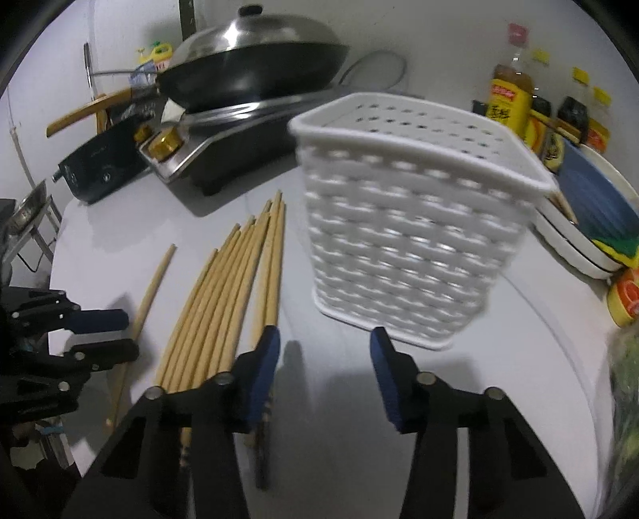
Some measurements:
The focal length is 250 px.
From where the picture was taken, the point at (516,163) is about 0.079 m away.
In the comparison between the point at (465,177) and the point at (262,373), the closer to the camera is the point at (465,177).
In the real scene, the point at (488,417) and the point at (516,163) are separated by 0.106 m, point to point.
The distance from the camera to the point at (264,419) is 0.113 m.
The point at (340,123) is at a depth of 0.108 m.
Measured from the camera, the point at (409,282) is 0.105 m away.
